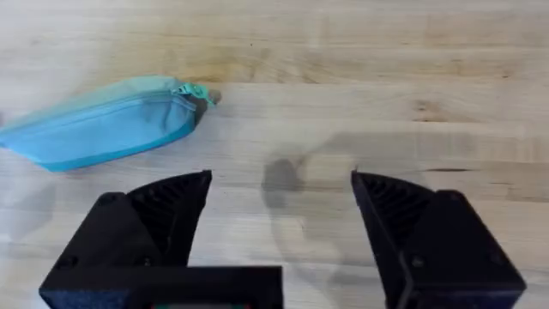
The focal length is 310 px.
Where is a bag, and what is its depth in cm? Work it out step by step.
Position in the image: (121, 120)
Endpoints: (14, 150), (208, 93)
Span in the image = sqrt((208 - 14)^2 + (150 - 93)^2) = 202 px
Actual span ≈ 23.6 cm
Distance from the camera = focal length * actual span / span in the image = 310 * 23.6 / 202 = 36.2 cm
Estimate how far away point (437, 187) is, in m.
0.38
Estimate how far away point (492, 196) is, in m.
0.37
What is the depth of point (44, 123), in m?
0.33
